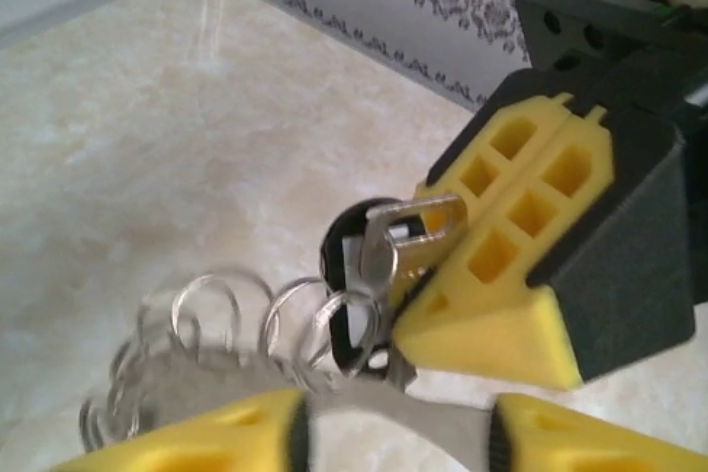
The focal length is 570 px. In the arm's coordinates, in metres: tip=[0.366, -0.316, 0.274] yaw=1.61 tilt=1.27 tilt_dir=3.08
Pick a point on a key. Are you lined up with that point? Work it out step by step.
Key: at (376, 257)
Where the gripper would land if lowered vertically: below the picture
Gap right in the picture ≈ -0.005 m
Gap up in the picture ≈ 0.033 m
Picture right, in the arm's axes = (cos(yaw), sin(yaw)) = (cos(1.61), sin(1.61)) = (-0.039, 0.999)
Picture up, in the arm's axes = (-sin(yaw), cos(yaw)) = (-0.999, -0.039)
Move = gap right × picture right + gap up × picture up = -0.005 × (-0.039, 0.999) + 0.033 × (-0.999, -0.039) = (-0.033, -0.006) m
Target = tip + move = (0.366, -0.316) + (-0.033, -0.006) = (0.333, -0.322) m
Distance to move = √((-0.033)² + (-0.006)²) = 0.034 m
Lined up (within 0.02 m)? 0.034 ≥ 0.02, so no
